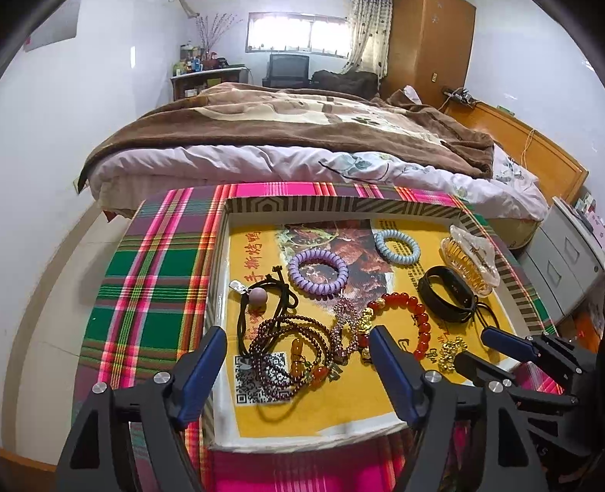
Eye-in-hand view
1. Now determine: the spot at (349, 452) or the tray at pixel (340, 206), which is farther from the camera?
The tray at pixel (340, 206).
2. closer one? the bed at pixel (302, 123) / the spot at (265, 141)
The spot at (265, 141).
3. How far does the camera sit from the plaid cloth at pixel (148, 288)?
18.9 cm.
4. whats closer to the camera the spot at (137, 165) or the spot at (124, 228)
The spot at (137, 165).
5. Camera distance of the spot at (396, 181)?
58.0 cm.
